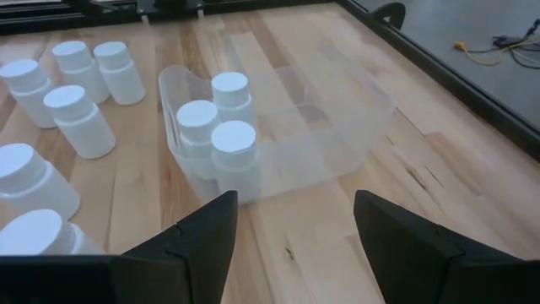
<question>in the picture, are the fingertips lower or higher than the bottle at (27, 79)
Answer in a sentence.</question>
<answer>In the picture, the fingertips appear lower than the bottle at (27, 79).</answer>
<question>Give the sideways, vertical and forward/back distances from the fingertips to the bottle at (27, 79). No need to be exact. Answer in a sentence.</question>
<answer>I can touch the bottle at (27, 79) with my fingertips by moving 26 cm left, 3 cm up and 20 cm forward.</answer>
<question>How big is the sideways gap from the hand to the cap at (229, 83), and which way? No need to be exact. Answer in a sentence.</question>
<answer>The left/right displacement of the cap at (229, 83) relative to the tool tip is 5 cm left.</answer>
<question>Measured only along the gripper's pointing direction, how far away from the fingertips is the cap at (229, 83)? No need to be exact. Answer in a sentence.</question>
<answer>The remaining forward travel before the fingers are even with the cap at (229, 83) is 18 cm.</answer>
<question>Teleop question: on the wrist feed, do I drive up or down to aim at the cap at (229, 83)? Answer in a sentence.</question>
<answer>In the camera picture, the vertical way to aim at the cap at (229, 83) is up.</answer>
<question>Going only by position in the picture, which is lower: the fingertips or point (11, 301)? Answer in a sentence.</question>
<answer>Point (11, 301) is lower in the picture.</answer>
